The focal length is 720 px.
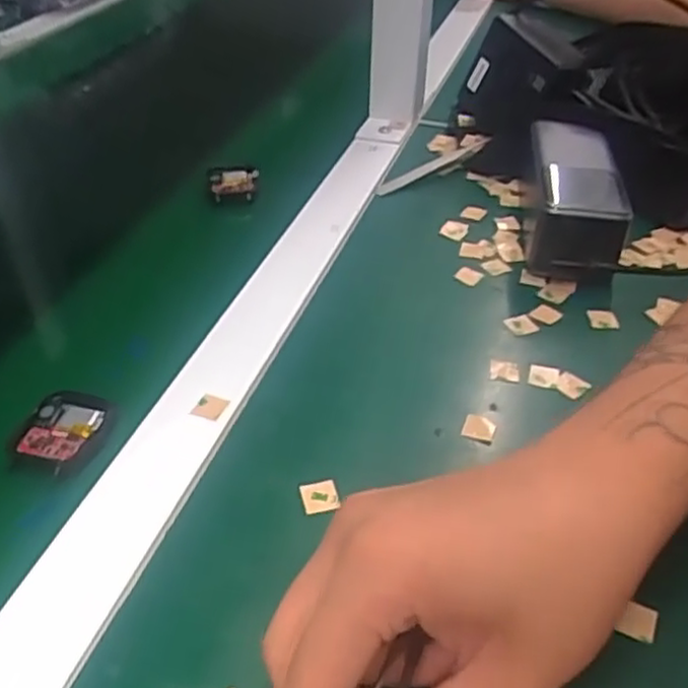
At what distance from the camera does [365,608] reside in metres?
0.198

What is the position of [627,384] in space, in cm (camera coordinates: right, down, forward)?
(10.8, 1.5, 27.4)

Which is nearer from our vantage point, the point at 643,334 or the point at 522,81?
the point at 643,334

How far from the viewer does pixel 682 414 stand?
0.247 meters

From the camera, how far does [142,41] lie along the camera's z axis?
1.078 metres

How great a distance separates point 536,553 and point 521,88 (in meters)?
0.430

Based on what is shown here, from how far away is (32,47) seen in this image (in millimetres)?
854

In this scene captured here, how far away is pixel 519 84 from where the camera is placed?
54.7 centimetres

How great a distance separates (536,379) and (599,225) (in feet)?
0.356

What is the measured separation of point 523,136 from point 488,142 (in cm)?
3.9

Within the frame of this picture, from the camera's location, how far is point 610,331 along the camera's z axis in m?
0.417

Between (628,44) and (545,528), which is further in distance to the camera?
(628,44)

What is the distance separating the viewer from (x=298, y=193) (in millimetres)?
1724

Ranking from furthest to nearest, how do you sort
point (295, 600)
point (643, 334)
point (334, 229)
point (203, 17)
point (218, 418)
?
point (203, 17) > point (334, 229) > point (643, 334) > point (218, 418) > point (295, 600)

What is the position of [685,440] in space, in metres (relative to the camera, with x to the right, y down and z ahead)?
(0.115, 0.033, 0.241)

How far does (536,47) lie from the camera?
0.531m

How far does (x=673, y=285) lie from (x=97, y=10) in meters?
0.841

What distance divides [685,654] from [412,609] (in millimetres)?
137

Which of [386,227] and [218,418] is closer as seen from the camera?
[218,418]

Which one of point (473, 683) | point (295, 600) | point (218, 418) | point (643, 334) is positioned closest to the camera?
point (473, 683)

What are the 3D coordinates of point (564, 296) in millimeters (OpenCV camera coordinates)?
(135, -29, 439)

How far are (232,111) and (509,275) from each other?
1.199m

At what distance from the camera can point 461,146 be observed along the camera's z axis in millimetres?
583
